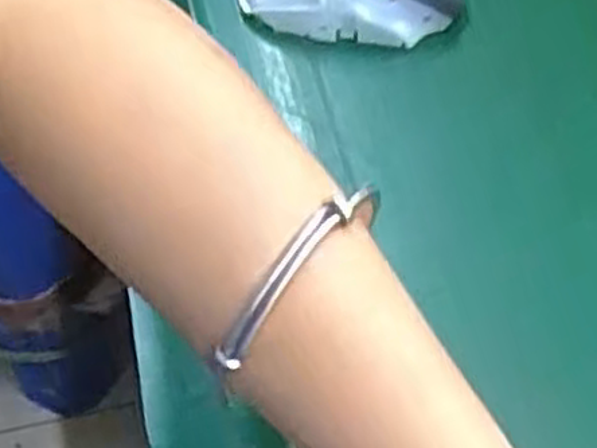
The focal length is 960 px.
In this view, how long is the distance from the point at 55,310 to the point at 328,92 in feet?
2.19

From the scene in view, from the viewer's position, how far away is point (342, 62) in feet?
1.61

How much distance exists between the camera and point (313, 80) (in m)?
0.49

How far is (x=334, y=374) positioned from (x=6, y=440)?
1.01 meters

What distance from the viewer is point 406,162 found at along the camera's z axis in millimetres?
454

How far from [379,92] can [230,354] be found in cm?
26.2

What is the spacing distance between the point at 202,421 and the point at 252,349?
149 millimetres

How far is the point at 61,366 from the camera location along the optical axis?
3.602 feet

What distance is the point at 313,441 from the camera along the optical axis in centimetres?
23.5

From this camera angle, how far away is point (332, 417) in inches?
8.96

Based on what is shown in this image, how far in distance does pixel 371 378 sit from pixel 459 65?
293mm

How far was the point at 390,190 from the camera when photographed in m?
0.45

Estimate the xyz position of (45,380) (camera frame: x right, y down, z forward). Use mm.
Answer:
(-293, 181, 1118)

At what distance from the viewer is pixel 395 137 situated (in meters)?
0.46

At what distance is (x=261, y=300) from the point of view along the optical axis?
0.23 metres

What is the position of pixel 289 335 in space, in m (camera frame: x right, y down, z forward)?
(-0.002, 0.027, 0.229)

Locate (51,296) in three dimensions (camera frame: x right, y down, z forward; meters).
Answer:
(-0.269, 0.079, 1.056)

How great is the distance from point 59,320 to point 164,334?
27.93 inches
